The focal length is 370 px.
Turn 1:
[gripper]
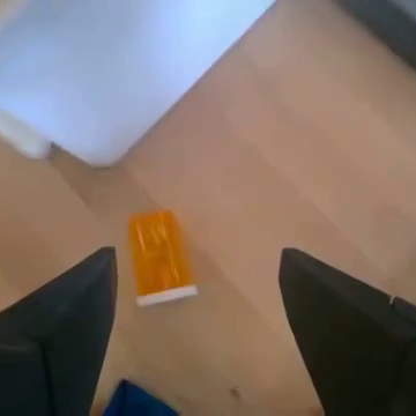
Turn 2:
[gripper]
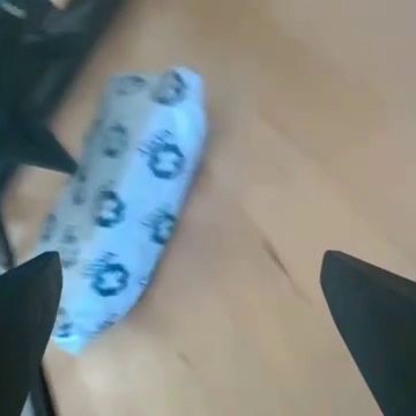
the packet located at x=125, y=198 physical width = 81 mm
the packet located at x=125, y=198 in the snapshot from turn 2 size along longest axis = 202 mm
